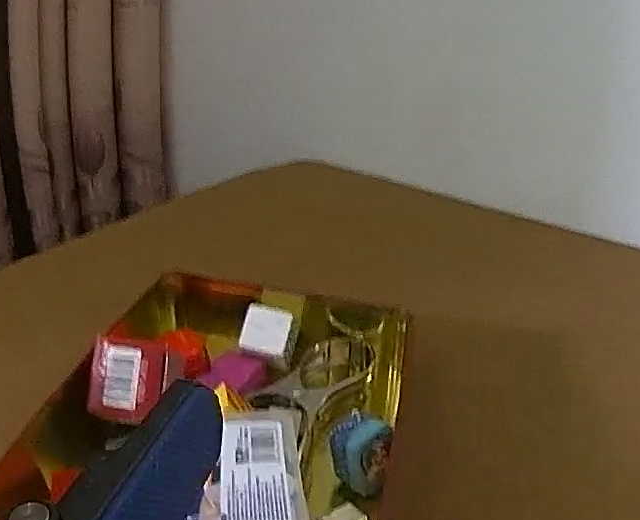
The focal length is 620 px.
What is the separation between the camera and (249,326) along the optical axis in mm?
400

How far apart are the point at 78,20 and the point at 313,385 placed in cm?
70.3

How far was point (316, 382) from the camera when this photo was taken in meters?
0.38

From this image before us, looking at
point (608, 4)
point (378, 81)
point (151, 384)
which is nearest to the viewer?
point (151, 384)

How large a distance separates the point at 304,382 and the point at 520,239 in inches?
13.51

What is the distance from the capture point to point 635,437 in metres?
0.36

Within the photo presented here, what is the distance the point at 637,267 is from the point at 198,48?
2.281 ft

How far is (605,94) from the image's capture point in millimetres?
545

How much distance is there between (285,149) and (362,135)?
0.14m

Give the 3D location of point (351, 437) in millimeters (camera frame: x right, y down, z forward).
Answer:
(13, 92, 310)

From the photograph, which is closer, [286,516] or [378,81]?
[286,516]

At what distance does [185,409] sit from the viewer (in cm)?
10.4

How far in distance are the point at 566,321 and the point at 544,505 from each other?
228 mm

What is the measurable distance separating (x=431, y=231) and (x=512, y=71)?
196 mm

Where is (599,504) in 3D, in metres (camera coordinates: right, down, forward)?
(0.153, 0.147, 0.309)

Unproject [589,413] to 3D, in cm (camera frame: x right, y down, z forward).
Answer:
(18.4, 11.3, 39.2)

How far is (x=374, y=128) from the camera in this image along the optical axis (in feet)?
2.43

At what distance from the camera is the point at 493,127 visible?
2.097 ft

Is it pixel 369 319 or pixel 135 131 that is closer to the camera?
pixel 369 319

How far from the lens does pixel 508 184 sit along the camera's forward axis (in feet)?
2.14

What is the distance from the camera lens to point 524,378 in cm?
44.7

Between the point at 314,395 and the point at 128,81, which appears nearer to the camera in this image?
the point at 314,395

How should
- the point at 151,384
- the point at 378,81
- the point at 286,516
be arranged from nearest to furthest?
the point at 286,516
the point at 151,384
the point at 378,81
